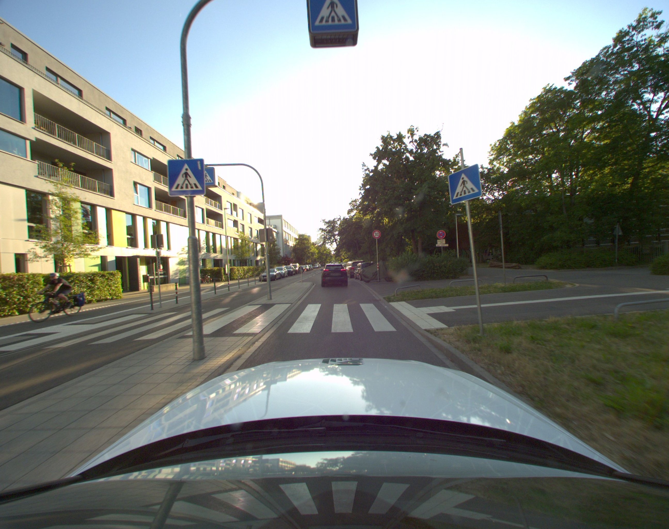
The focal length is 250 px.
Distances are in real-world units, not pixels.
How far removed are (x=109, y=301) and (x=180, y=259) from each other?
14666 millimetres

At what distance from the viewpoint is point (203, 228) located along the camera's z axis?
109 ft

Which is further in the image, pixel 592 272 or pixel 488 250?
pixel 488 250

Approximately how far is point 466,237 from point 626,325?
42572mm

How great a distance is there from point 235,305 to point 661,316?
11715 millimetres

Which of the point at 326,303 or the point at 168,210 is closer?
the point at 326,303

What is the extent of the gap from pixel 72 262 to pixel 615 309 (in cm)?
2678

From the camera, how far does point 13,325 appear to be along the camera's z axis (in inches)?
339

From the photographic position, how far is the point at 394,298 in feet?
34.0

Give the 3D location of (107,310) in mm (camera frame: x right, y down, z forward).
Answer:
(-10341, 2080, 11168)

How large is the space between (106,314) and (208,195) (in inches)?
379

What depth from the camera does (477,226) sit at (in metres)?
30.7

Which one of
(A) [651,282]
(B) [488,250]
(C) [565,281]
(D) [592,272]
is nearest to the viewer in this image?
(A) [651,282]

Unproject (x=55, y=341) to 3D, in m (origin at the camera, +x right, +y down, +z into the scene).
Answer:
(-7.11, 1.94, 6.27)

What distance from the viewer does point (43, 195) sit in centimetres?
1547

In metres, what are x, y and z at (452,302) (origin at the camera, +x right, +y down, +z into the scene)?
(3.88, 1.34, 8.54)

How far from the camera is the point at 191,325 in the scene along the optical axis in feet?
22.2

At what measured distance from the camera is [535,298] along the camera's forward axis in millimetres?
8077

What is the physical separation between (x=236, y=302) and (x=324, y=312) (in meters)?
5.01

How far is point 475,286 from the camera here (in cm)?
1153

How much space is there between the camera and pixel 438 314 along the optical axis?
7009 mm

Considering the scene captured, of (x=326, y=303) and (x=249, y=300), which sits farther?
(x=249, y=300)

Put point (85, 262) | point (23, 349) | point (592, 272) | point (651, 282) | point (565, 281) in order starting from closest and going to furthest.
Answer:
point (23, 349), point (651, 282), point (565, 281), point (592, 272), point (85, 262)
